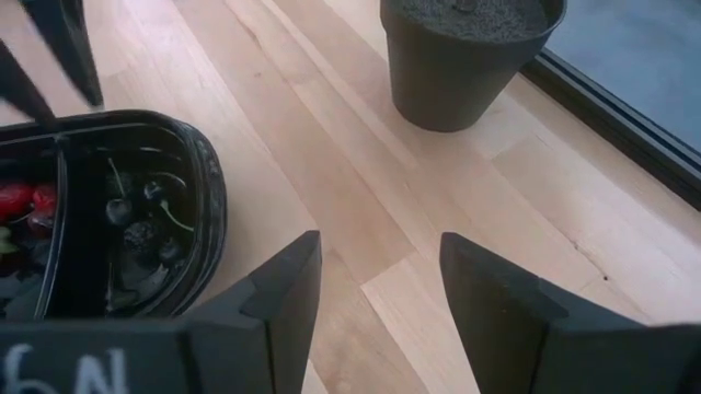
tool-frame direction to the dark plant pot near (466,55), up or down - up
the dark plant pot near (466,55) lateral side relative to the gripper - right
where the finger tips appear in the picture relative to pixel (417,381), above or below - above
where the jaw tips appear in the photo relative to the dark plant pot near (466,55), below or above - below
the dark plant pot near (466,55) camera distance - 213 mm
